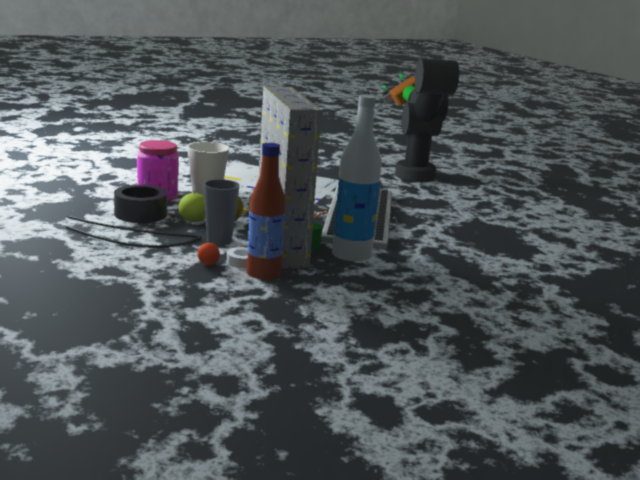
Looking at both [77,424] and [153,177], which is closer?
[77,424]

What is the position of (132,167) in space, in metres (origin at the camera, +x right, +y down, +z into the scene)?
(-0.454, -0.176, 1.977)

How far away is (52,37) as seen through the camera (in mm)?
3914

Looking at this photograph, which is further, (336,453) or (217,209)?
(217,209)

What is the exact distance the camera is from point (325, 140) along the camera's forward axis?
7.836ft

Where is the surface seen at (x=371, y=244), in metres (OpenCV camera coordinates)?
(0.096, 0.008, 1.528)

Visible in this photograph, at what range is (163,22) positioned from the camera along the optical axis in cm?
422.9

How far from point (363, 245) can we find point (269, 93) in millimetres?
328

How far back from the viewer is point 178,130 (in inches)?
93.07

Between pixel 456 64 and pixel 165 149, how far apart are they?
2.295ft

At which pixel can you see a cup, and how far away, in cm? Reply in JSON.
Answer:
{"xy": [206, 163], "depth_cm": 174.9}

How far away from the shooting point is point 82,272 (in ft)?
4.51

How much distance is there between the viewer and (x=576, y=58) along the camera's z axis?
4.34 m

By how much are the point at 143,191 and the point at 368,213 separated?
0.50 metres

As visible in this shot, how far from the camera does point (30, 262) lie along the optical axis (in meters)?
1.40

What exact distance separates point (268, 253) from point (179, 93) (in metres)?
1.63

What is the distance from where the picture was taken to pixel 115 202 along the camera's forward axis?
1.63 meters

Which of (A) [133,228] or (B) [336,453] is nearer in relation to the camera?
(B) [336,453]
